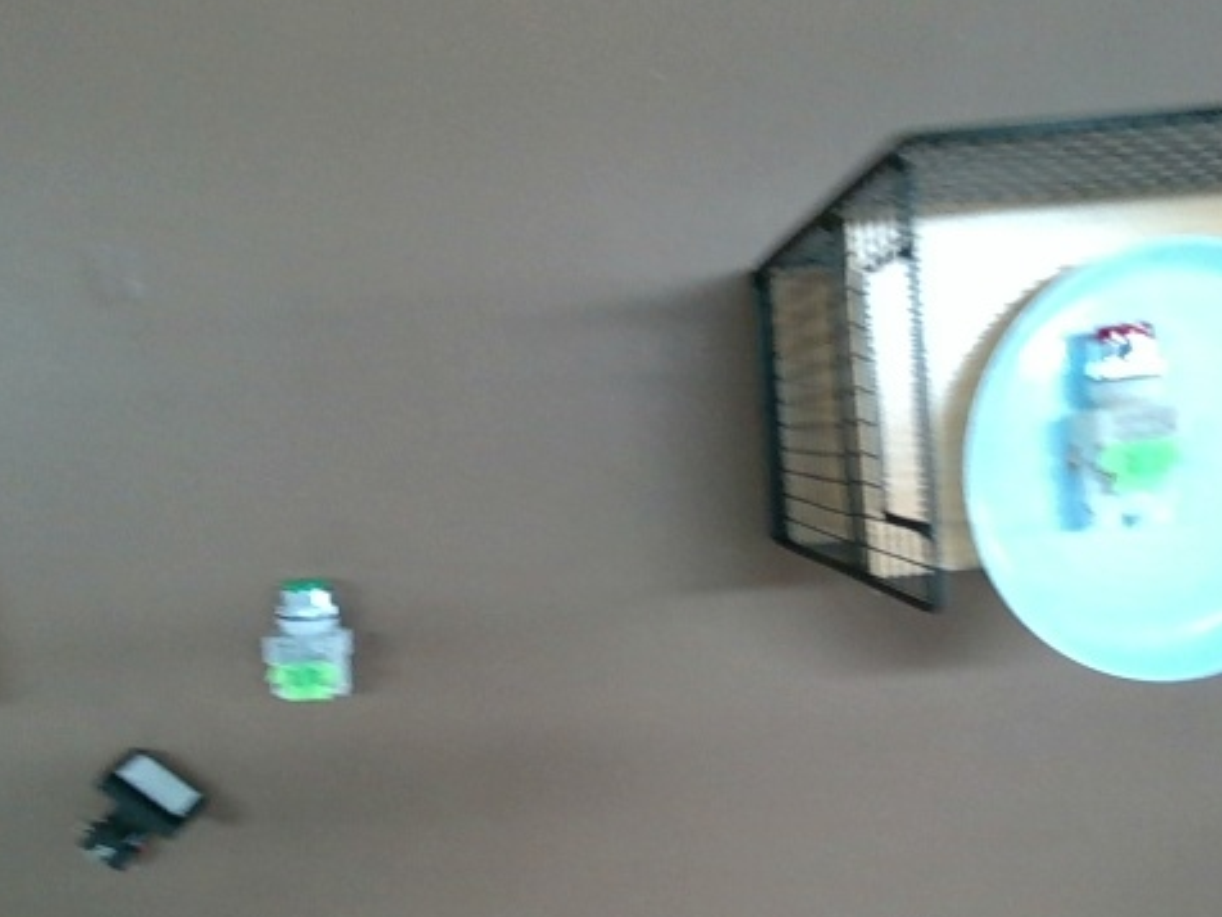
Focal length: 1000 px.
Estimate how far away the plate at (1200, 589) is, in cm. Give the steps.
Actual size ≈ 18.8 cm
Edges: (1174, 237), (1174, 679)
Apparent size = 679 - 237 = 442 px
Distance from the camera = focal length × actual size / apparent size = 1000 × 18.8 / 442 = 42.5 cm
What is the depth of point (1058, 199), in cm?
41.5
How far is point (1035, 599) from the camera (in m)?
0.424
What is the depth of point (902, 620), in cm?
59.6
